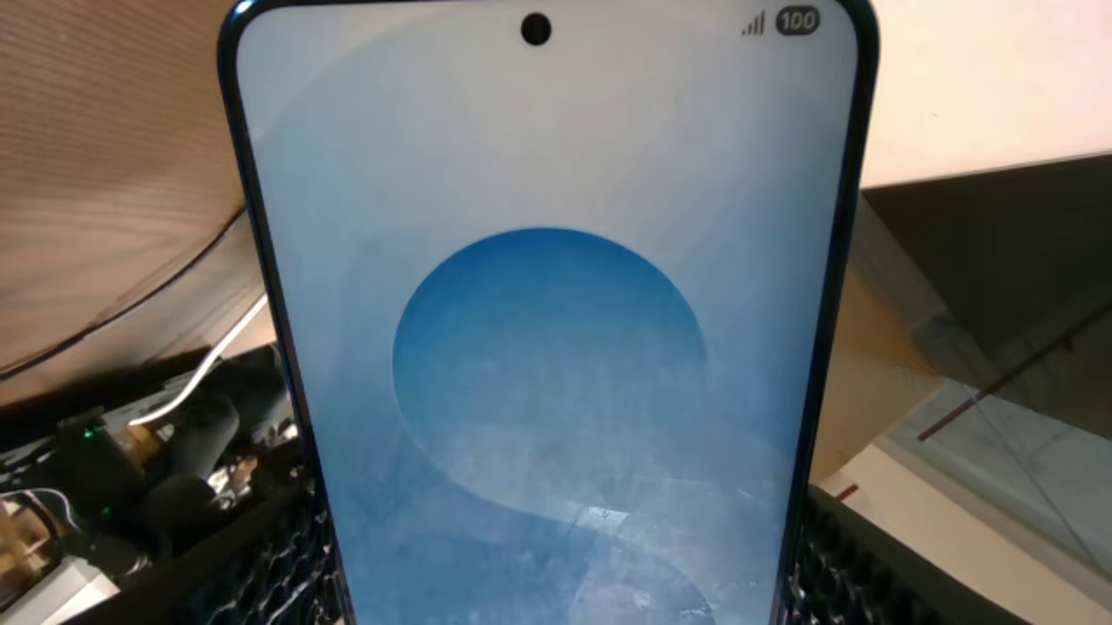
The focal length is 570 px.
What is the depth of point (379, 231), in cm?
7.5
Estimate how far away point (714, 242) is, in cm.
7.4
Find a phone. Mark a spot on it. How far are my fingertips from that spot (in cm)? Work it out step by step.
Where the fingertips would meet: at (555, 512), depth ~ 9.5 cm
Phone: at (549, 172), depth ~ 7.2 cm
Forward = object depth - fingertip depth = 7.2 - 9.5 = -2.3 cm
Right of the fingertips ~ 0.0 cm
Down from the fingertips ~ -5.1 cm
Straight-line distance = sqrt(forward**2 + right**2 + down**2) = sqrt((-2.3)**2 + 0.0**2 + (-5.1)**2) = 5.6 cm
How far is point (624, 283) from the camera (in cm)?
7.6
